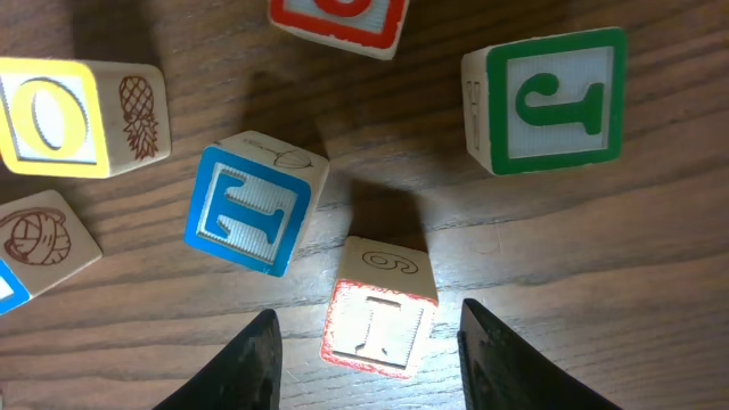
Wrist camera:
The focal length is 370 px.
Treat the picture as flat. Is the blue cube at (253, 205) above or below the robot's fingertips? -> above
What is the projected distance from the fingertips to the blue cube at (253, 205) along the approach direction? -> roughly 0.016 m
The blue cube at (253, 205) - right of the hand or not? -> no
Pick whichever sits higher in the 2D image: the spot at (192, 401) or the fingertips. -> the fingertips
